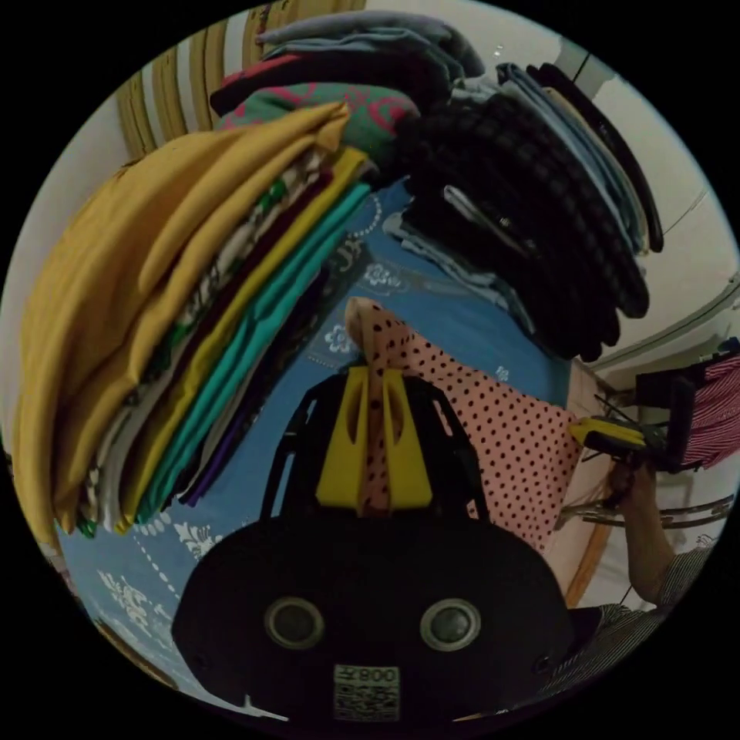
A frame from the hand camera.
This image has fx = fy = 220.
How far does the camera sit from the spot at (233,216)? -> 73 millimeters
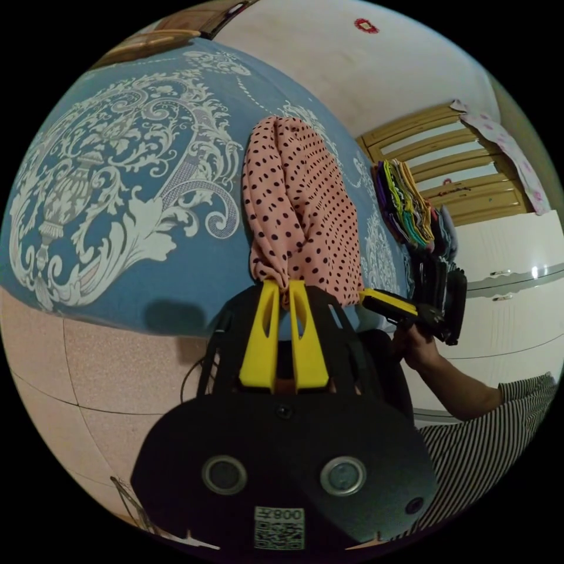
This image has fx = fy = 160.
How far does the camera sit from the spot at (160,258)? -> 128 millimeters
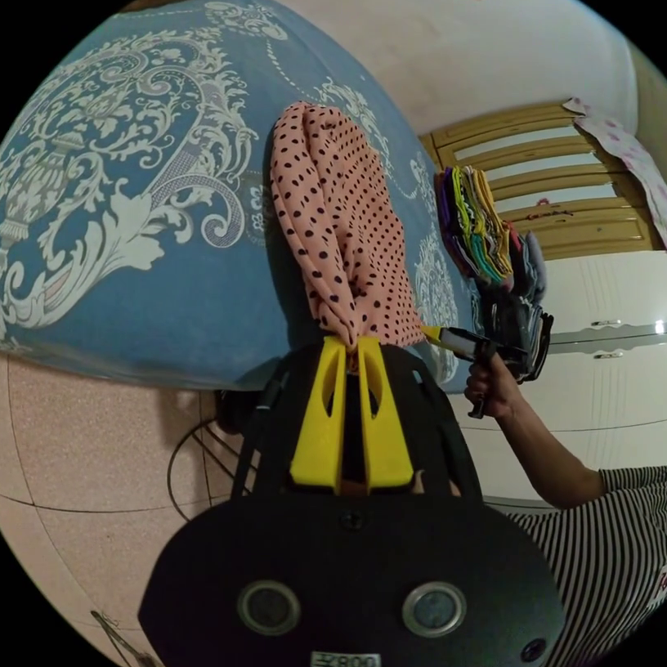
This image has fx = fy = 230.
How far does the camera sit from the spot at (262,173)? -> 232 millimeters
